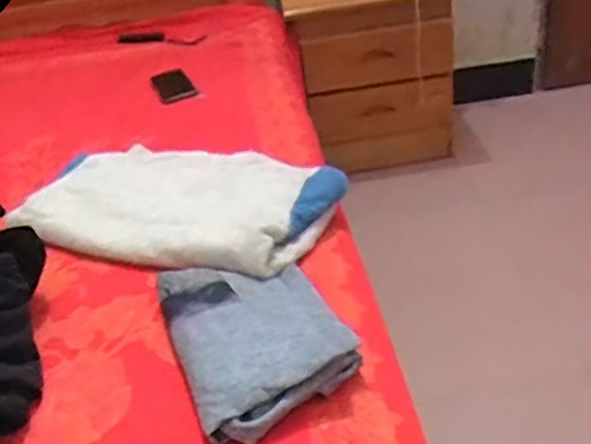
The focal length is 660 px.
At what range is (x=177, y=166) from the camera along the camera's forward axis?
104.6cm

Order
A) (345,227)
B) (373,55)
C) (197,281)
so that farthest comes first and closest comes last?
(373,55) > (345,227) > (197,281)

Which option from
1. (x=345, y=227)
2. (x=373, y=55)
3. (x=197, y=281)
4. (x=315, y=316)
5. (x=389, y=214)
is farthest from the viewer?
(x=389, y=214)

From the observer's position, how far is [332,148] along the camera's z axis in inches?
69.58

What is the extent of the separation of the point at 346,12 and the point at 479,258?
0.759m

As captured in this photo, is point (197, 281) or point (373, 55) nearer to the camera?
point (197, 281)

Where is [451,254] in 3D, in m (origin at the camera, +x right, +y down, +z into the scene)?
(0.442, 0.093, 1.862)

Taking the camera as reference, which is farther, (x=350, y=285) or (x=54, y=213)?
(x=54, y=213)

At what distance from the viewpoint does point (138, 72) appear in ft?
5.223

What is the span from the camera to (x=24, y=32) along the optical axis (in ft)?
5.377

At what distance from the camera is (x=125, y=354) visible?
0.718 meters

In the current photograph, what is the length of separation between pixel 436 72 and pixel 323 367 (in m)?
1.301

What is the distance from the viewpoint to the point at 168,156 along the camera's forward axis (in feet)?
3.578

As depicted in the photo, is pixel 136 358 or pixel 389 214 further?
pixel 389 214

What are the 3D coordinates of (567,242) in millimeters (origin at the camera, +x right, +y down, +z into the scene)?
(704, 53, 1697)

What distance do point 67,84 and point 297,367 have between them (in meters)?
1.157

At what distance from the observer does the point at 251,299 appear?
72.2 cm

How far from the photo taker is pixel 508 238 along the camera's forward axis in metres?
1.756

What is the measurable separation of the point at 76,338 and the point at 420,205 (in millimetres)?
1228

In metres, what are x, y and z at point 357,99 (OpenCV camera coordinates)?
(0.157, -0.312, 1.666)

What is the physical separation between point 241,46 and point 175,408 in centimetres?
111.3

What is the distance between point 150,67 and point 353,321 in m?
1.079

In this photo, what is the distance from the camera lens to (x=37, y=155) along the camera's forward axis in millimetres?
1210
